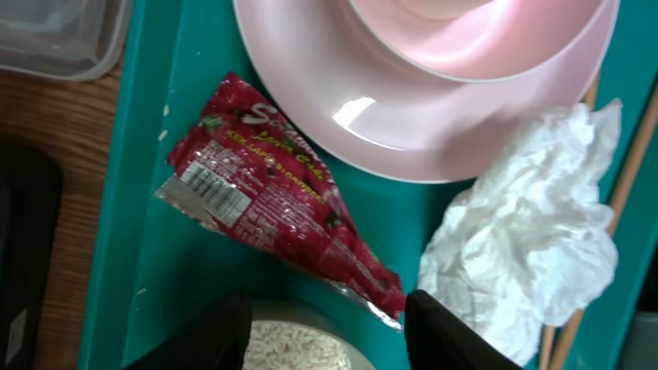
left/right shift for the red wrapper at column 252, row 184 (centimeters; use signs: + is left) ... 3.7
the pale-pink plate at column 416, row 126 left/right of gripper ... right
the pale-pink plate at column 416, row 126 approach depth from the fingertips (centimeters) ... 10.0
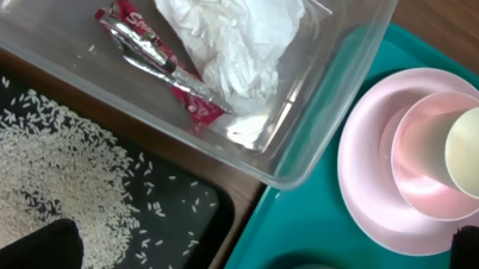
left/right shift for the red wrapper at column 204, row 111 (centimeters; positive means left) ... 5.7
the cup at column 464, row 149 left/right of gripper ... right
the pale-pink plate at column 400, row 229 approach depth from the fingertips (centimeters) ... 22.6
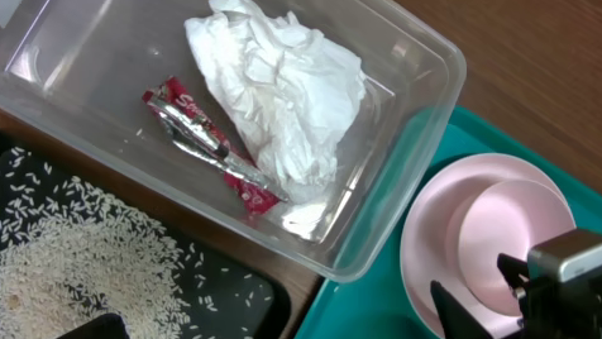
left/right shift for the teal tray at column 363, row 330 (centimeters; use signs: + is left) ... -3.4
the red wrapper at column 258, row 199 left/right of gripper ... left
the teal tray at column 363, row 330 approach depth from the fingertips (centimeters) ... 21.2
